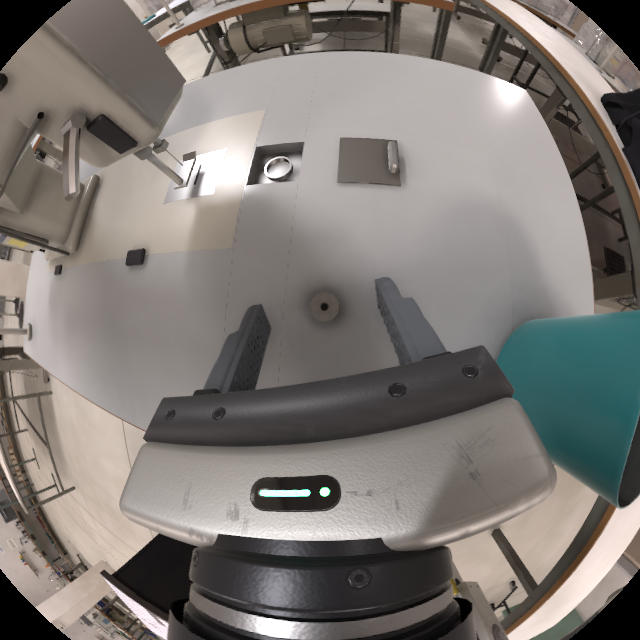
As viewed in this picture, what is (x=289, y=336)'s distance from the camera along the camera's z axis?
18.4cm

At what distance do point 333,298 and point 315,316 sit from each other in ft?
0.059

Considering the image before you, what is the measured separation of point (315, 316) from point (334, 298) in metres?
0.018

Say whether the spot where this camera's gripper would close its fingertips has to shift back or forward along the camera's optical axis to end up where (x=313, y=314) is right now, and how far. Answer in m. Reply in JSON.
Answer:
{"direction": "forward", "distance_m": 0.020}

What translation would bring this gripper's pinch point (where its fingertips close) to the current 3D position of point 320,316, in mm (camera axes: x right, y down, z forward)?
(0, 7, 20)

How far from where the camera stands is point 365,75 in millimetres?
187

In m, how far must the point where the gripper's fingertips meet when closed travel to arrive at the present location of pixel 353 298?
0.036

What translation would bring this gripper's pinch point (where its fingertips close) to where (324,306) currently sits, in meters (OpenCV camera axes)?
(0.003, 0.000, 0.020)

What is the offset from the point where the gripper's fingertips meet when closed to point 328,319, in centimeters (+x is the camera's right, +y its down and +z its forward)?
(0.6, 0.9, 1.9)

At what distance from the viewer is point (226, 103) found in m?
0.210

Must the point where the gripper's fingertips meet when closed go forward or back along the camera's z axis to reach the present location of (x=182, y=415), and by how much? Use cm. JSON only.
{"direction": "back", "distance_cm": 8.7}

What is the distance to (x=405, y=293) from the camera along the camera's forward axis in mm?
173

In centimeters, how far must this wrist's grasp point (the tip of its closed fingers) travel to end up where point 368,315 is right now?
4.3

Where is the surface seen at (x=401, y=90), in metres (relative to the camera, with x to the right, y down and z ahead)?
(0.093, -0.263, 0.180)

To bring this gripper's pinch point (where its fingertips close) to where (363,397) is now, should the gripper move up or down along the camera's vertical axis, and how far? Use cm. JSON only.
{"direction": "down", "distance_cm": 2.9}

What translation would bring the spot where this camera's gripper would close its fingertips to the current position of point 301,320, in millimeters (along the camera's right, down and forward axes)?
(-14, 10, 30)

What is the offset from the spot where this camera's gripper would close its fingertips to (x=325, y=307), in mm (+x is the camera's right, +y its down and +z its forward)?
(4, 1, 20)

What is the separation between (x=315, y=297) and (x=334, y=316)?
0.019 metres

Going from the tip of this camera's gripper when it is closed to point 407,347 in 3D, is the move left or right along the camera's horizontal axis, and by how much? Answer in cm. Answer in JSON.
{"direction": "right", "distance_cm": 3.3}

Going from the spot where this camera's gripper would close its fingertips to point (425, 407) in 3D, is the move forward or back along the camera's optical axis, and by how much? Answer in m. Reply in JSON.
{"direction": "back", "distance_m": 0.101}
